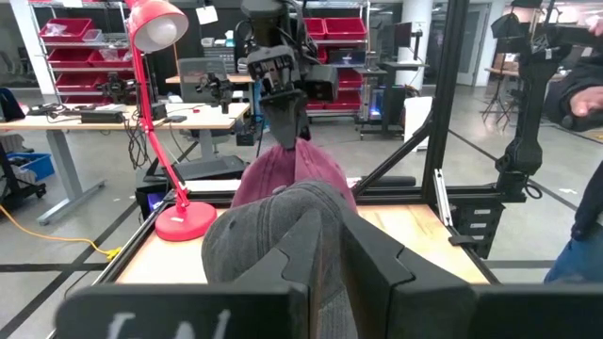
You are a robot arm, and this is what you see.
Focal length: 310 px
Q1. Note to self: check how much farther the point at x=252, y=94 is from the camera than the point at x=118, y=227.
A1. Around 4.8 ft deeper.

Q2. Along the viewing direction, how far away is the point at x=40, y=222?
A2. The depth is 7.5 ft.

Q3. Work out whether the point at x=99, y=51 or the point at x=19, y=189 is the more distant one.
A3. That's the point at x=99, y=51.

